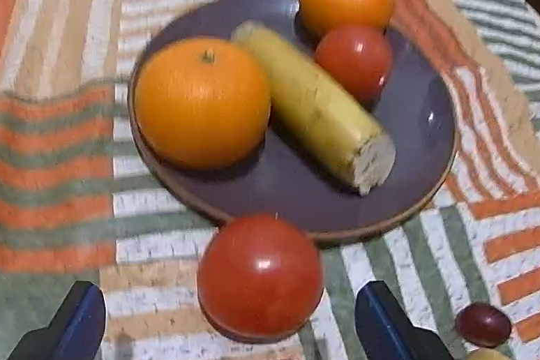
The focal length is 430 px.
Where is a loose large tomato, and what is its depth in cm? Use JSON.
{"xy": [261, 275], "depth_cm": 14.9}
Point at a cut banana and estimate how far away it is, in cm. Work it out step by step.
Location: (315, 107)
Edges: (287, 130), (335, 80)
Span in the image = sqrt((335 - 287)**2 + (130 - 80)**2) = 69 px
True span ~ 3.6 cm
Depth = focal length * true span / span in the image = 430 * 3.6 / 69 = 22.4 cm
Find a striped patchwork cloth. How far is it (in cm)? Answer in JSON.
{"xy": [22, 146], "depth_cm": 22.3}
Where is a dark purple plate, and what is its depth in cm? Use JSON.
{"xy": [413, 174], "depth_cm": 21.7}
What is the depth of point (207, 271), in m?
0.159
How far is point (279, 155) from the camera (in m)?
0.231
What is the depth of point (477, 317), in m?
0.166
